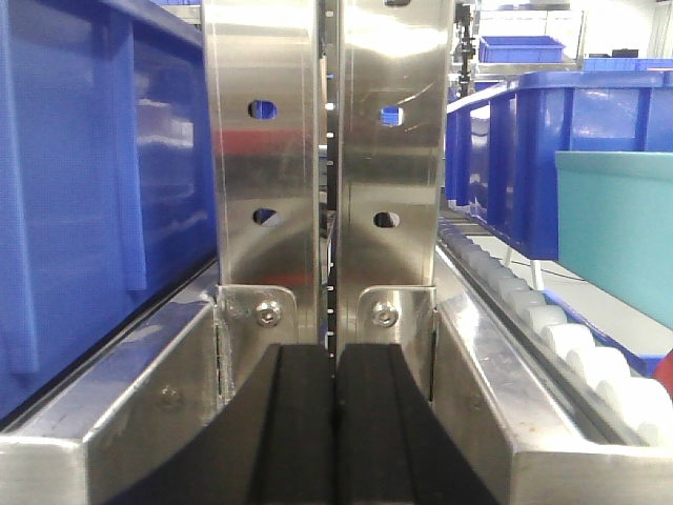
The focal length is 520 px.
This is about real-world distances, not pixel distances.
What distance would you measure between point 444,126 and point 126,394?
163mm

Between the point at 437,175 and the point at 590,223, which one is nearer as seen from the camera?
the point at 437,175

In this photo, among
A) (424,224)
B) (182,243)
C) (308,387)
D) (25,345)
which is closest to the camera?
(308,387)

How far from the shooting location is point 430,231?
9.74 inches

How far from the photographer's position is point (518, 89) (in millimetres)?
487

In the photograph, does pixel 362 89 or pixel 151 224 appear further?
pixel 151 224

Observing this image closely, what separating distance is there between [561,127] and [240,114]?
35.5 centimetres

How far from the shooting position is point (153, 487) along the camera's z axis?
0.062 meters

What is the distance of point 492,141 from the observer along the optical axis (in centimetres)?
61.5

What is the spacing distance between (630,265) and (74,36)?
0.360 m

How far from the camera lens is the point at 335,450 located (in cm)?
7.3

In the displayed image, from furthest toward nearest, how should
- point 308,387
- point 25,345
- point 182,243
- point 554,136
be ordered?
point 554,136 → point 182,243 → point 25,345 → point 308,387

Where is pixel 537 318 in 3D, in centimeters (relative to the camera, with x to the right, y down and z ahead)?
(13.9, 5.8, 34.1)

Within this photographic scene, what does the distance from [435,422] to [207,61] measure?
0.172 metres

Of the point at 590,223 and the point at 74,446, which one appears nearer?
the point at 74,446

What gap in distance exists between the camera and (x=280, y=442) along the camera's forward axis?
0.239 feet

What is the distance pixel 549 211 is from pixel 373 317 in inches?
11.72

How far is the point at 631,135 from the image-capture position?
463 millimetres

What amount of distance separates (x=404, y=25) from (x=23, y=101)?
0.145 meters

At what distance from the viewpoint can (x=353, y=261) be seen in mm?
235

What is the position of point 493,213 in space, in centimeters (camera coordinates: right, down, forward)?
(21.9, -2.1, 67.3)

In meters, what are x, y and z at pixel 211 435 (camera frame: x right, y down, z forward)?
(-0.016, 0.029, 0.073)

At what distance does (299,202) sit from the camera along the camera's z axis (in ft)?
0.745
